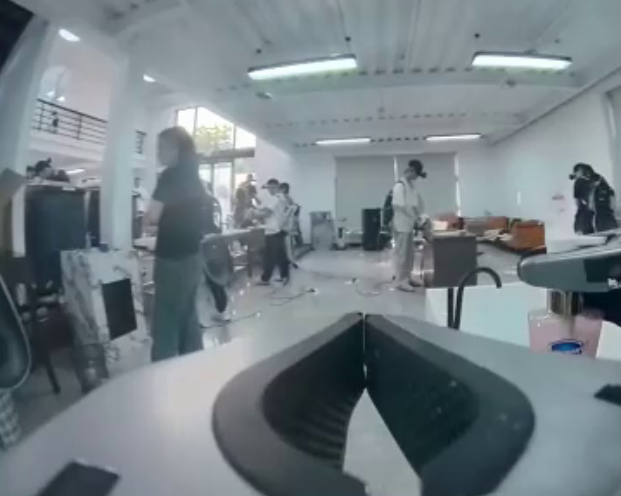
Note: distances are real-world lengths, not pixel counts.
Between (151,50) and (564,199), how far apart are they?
256.18 inches

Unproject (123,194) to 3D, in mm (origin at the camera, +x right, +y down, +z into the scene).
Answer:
(-1881, -444, 2398)

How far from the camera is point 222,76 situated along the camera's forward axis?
10.243ft

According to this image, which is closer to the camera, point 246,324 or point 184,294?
point 184,294

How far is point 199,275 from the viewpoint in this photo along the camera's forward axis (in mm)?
1603

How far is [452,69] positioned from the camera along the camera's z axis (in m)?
2.649

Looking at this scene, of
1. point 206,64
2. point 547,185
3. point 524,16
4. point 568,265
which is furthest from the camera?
point 547,185

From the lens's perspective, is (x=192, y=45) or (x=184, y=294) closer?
(x=184, y=294)

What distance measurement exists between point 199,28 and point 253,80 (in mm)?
1300

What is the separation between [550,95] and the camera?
284.6cm

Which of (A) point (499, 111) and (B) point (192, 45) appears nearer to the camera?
(B) point (192, 45)

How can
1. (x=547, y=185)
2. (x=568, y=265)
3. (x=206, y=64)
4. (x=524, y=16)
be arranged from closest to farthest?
(x=568, y=265) → (x=524, y=16) → (x=206, y=64) → (x=547, y=185)

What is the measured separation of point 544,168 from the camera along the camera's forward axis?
369.3cm

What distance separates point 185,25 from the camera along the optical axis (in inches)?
77.10

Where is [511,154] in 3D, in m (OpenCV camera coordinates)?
(4.538, -1.972, 4.575)

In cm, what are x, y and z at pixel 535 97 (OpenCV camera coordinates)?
(392.5, -251.5, 301.7)

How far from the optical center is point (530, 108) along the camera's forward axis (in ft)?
11.217

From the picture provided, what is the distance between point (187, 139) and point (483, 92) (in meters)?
4.348

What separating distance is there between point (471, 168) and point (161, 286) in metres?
5.572

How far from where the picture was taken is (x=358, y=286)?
382.9 cm

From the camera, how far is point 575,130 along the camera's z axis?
264.9cm

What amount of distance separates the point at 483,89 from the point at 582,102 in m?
1.759

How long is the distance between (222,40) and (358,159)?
140.33 inches
